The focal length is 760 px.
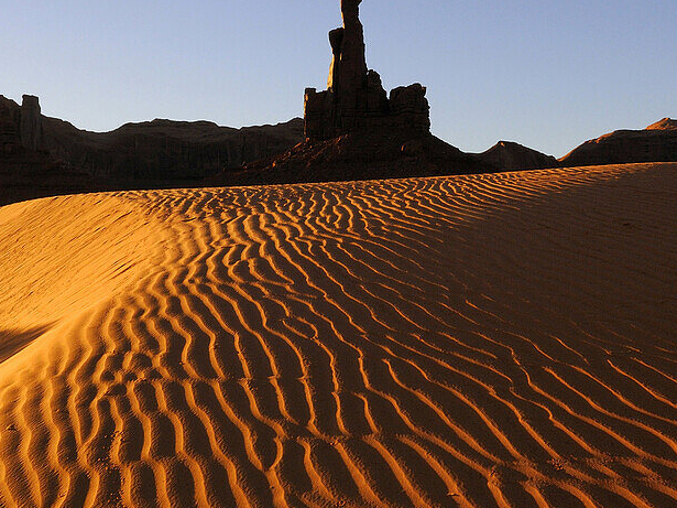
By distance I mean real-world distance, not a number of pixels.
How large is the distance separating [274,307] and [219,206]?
5.58m

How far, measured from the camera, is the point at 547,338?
545cm

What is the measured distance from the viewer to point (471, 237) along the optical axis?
8037mm

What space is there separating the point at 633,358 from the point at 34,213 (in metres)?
11.2

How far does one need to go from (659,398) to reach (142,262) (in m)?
5.26

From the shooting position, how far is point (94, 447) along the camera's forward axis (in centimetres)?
401

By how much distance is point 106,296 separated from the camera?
22.1 feet

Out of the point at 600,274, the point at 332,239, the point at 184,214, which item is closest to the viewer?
the point at 600,274

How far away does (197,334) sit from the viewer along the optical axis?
18.2 feet

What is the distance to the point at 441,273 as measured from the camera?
6.83m

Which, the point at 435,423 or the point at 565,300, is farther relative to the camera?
the point at 565,300

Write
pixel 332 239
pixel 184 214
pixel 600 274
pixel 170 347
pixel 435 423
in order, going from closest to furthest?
pixel 435 423 → pixel 170 347 → pixel 600 274 → pixel 332 239 → pixel 184 214

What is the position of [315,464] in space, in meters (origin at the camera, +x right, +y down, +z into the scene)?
(-0.12, 1.06, 3.81)

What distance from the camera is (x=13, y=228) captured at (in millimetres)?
12647

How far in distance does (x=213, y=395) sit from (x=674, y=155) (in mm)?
43580

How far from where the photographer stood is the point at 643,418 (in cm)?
432

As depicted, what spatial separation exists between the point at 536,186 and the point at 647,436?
24.6ft

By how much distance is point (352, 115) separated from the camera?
122 ft

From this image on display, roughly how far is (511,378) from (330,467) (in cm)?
153

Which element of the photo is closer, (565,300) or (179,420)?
(179,420)

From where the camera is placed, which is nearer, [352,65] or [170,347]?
[170,347]

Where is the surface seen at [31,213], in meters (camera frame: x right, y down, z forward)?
(-5.63, -0.75, 13.44)

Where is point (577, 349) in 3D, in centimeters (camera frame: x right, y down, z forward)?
(159, 64, 526)
